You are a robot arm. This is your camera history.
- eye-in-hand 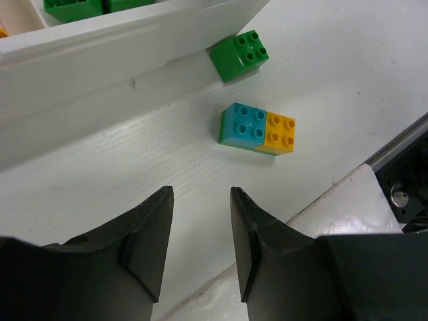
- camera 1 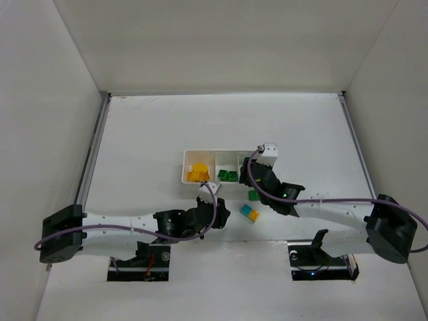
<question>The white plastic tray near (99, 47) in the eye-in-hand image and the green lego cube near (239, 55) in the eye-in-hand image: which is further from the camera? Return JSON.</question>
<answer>{"value": "green lego cube"}</answer>
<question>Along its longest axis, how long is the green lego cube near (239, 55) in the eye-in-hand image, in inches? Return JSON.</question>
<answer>{"value_in": 2.0}</answer>
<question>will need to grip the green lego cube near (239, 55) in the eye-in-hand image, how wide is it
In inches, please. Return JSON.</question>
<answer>{"value_in": 1.4}</answer>
